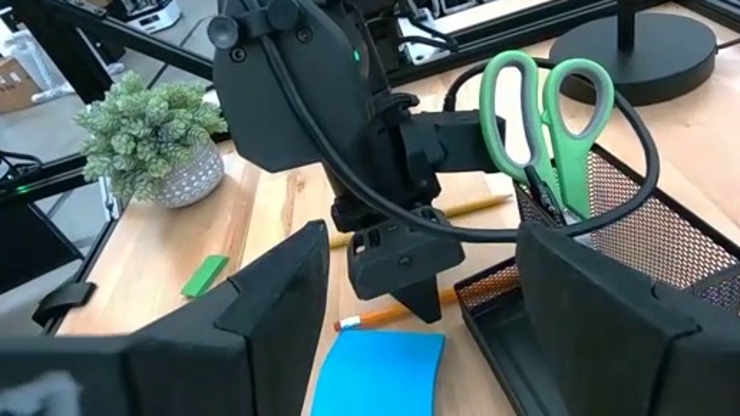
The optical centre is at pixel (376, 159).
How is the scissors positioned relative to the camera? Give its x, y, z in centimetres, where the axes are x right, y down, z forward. (10.6, -0.9, 25.4)
